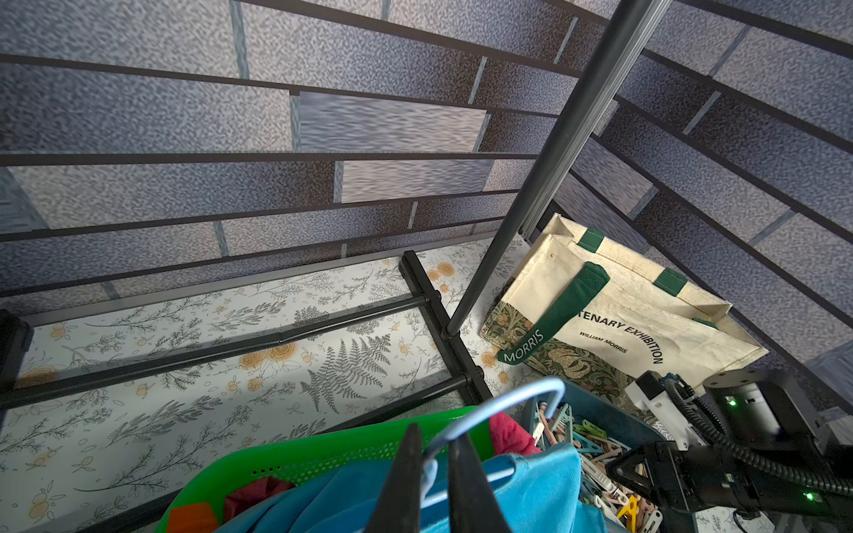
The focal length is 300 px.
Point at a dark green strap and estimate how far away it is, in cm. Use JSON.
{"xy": [591, 280], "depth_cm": 43.8}
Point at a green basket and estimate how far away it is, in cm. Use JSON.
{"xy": [297, 459], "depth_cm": 31.0}
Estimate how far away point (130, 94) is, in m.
0.324
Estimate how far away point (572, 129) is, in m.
0.292
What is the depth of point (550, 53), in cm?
56.2
